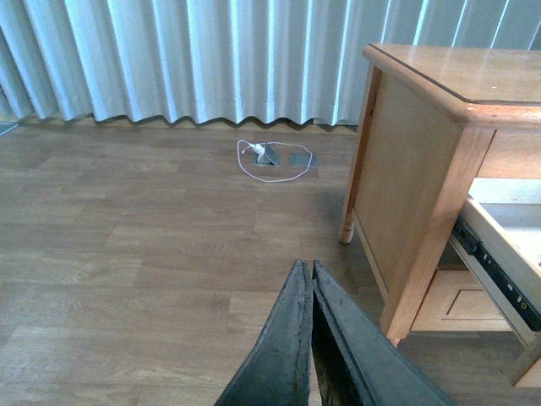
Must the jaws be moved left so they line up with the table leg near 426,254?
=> nope
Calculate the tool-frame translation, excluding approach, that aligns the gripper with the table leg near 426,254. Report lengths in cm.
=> 21.3 cm to the right, 23.1 cm down
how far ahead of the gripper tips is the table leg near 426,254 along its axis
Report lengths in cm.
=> roughly 30.3 cm
